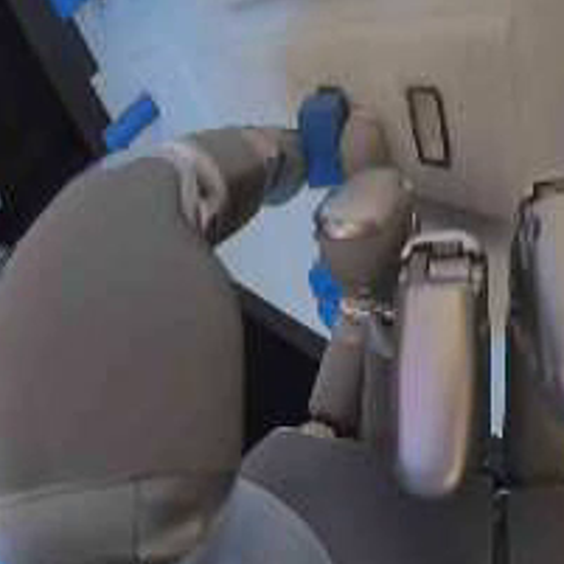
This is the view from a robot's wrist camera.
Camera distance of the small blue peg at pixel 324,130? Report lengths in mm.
118 mm
